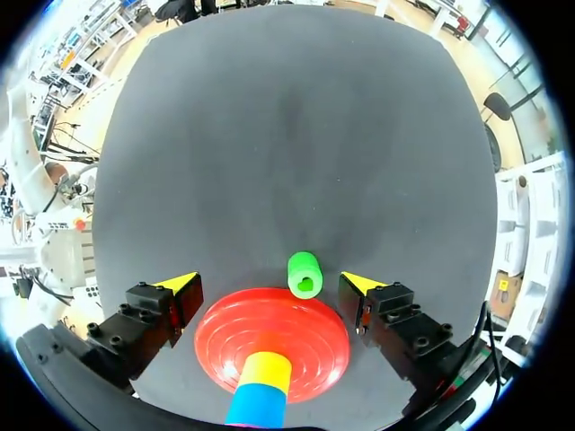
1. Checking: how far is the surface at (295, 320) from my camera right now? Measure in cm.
approximately 14.6 cm
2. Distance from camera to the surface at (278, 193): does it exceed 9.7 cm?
yes
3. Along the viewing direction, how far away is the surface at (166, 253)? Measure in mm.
approximately 185 mm
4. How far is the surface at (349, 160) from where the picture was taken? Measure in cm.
approximately 17.0 cm
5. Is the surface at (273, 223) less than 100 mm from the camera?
no
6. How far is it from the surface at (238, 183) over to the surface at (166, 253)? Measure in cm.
approximately 11.5 cm
